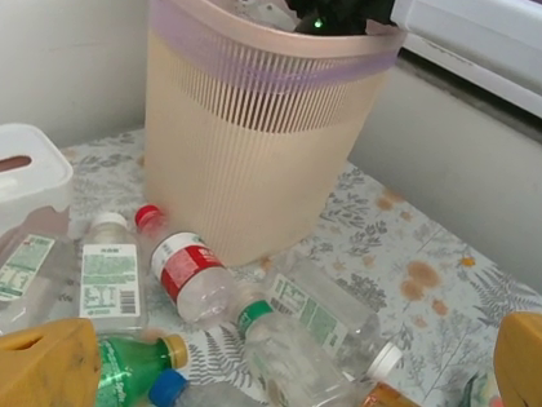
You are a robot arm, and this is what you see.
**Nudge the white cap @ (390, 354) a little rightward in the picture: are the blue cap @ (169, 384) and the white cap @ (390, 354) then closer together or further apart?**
further apart

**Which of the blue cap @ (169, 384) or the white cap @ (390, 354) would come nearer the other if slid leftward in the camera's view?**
the white cap

